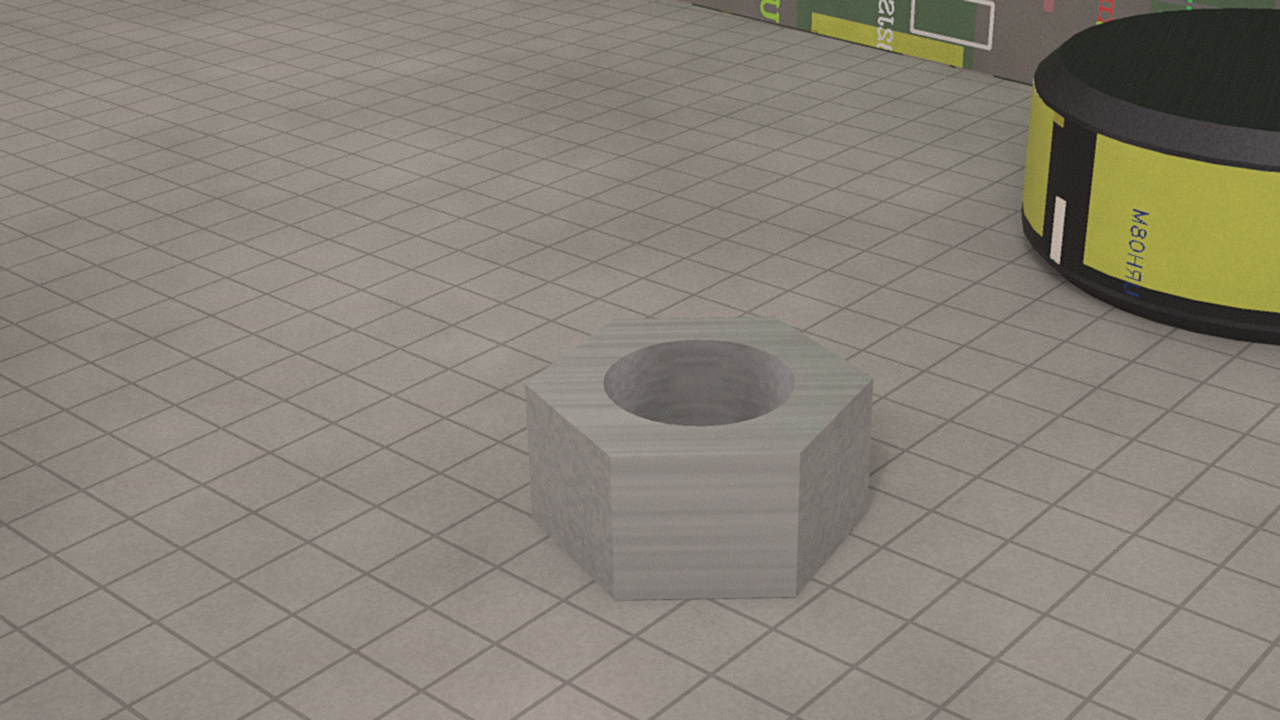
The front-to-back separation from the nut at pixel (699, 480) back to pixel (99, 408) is six centimetres.
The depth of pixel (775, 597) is twenty centimetres.
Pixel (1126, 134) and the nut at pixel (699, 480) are eleven centimetres apart.
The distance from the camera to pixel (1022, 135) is thirty-six centimetres.
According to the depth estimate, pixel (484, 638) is twenty centimetres from the camera.
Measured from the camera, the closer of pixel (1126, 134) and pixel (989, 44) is pixel (1126, 134).
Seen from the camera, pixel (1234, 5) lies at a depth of thirty-five centimetres.
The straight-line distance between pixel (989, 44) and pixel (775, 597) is twenty-three centimetres.
